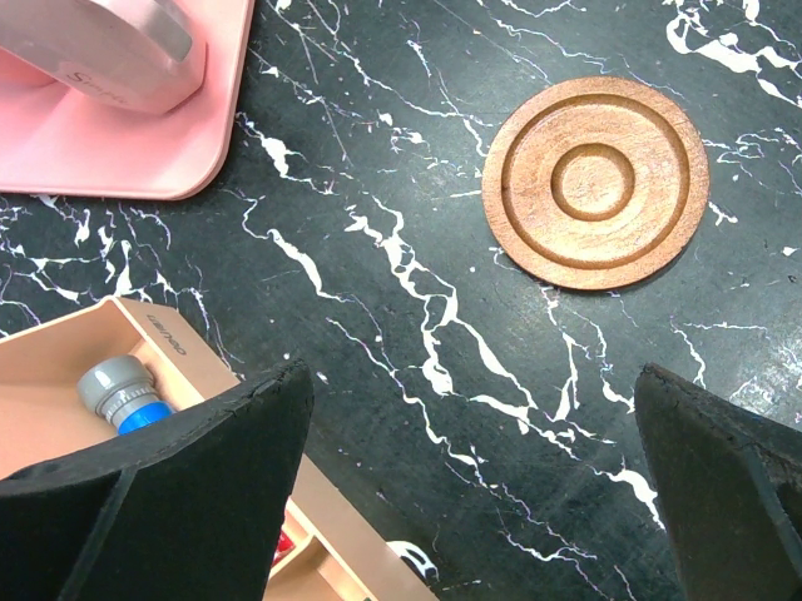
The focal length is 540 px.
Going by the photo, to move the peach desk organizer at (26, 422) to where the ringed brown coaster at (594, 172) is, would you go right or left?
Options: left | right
right
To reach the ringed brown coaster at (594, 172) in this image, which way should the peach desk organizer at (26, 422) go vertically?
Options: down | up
up
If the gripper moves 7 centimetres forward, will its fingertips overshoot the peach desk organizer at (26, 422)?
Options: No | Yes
Yes
